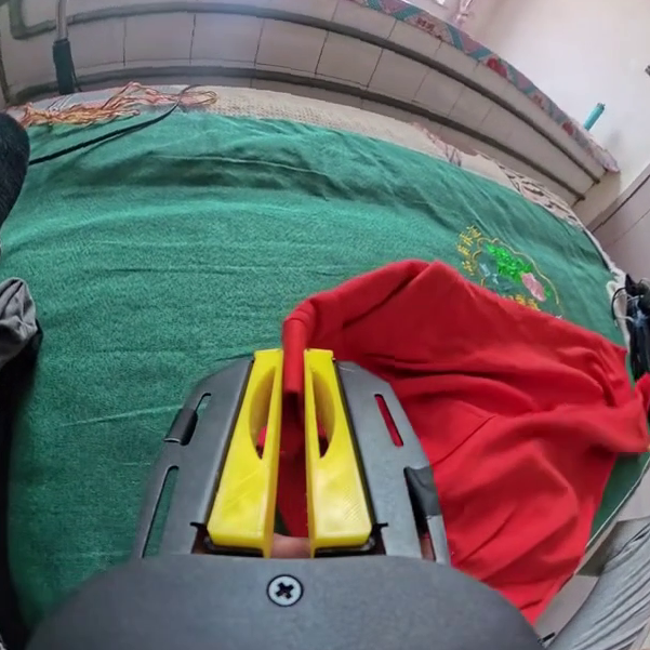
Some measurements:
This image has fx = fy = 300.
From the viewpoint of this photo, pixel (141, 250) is 28.2 cm away.
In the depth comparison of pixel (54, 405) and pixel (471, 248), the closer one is pixel (54, 405).
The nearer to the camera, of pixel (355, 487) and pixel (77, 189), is pixel (355, 487).
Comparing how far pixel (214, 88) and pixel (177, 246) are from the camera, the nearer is pixel (177, 246).
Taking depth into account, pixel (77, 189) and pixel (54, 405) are 29.7 cm apart.
